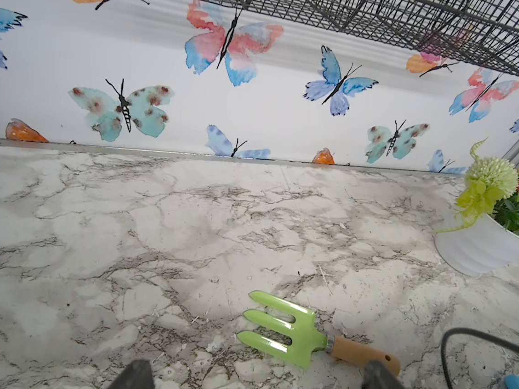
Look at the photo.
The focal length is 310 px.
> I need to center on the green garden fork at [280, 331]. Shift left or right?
right
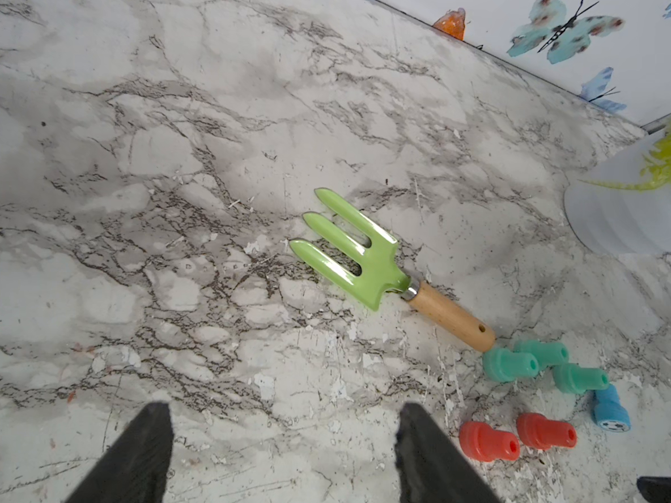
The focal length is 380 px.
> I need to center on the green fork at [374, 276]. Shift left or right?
right
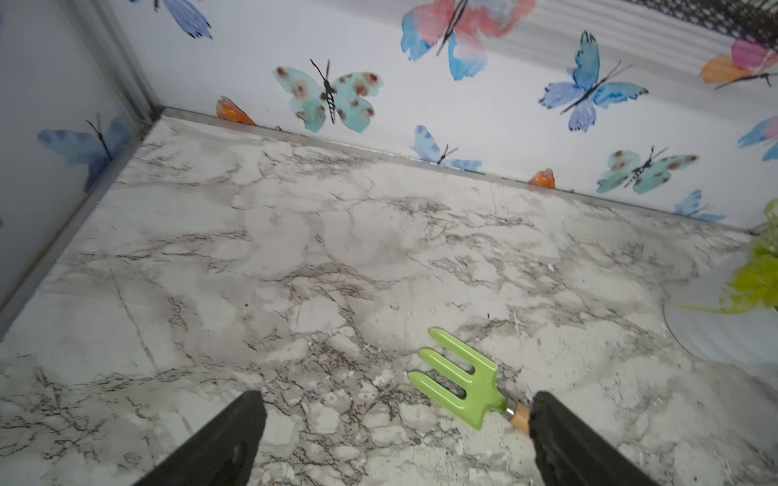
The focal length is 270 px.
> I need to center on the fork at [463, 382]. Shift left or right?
right
